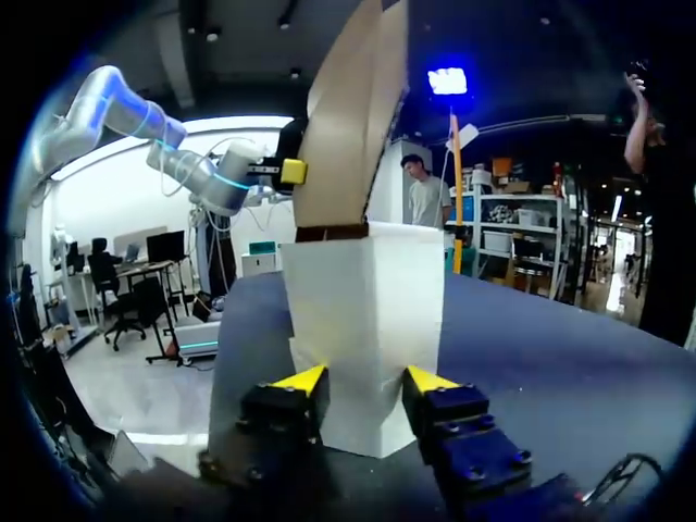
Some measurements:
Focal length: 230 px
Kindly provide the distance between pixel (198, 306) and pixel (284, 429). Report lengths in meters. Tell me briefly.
Roughly 1.81 m in a straight line.
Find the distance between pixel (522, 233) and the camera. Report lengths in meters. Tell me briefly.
Somewhere near 2.21 m.
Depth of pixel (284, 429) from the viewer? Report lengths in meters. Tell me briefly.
It's 0.06 m away.
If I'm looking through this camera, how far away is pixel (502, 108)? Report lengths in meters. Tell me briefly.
Looks like 1.95 m.
